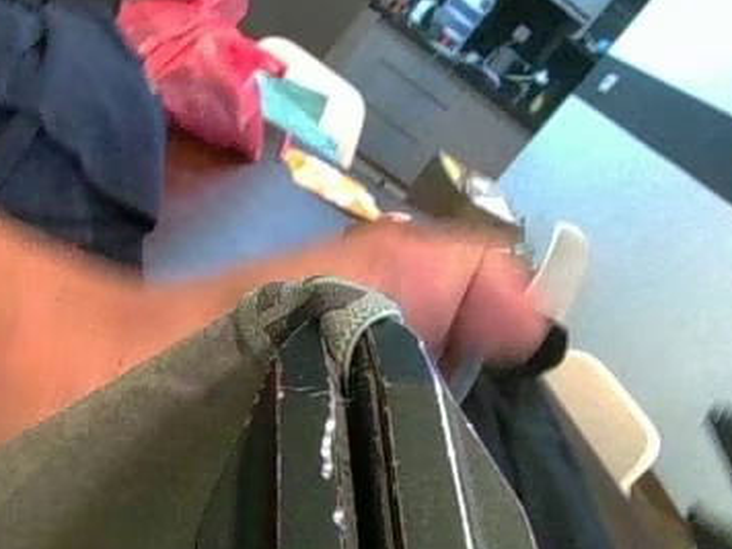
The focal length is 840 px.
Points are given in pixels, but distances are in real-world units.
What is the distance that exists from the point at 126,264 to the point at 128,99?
0.094 meters

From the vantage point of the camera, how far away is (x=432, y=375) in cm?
9.0

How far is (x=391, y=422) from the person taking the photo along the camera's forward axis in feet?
0.267

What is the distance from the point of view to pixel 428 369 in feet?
0.297

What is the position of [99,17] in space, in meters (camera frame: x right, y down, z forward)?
(-0.164, -0.158, 0.487)

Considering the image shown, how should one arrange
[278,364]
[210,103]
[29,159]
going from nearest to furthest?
[278,364], [29,159], [210,103]

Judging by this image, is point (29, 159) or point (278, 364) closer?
point (278, 364)

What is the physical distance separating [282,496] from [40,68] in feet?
1.249

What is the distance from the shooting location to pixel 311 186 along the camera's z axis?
1.002 meters

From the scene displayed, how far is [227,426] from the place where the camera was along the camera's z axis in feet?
0.344

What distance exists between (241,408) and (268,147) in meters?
0.933

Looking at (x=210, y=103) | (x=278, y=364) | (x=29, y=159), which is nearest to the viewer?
(x=278, y=364)

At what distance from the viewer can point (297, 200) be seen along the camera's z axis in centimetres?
93.1

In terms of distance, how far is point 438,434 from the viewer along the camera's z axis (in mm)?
81

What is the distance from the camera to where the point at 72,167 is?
0.413 m

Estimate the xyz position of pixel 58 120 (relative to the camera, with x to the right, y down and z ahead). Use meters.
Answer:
(-0.153, -0.077, 0.396)

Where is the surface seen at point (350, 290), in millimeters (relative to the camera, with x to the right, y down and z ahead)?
(-2, 2, 103)

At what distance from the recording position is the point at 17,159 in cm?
38.0

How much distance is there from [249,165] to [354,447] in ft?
2.793

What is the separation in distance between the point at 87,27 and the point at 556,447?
19.22 inches

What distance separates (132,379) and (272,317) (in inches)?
0.89

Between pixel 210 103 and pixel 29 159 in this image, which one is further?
pixel 210 103
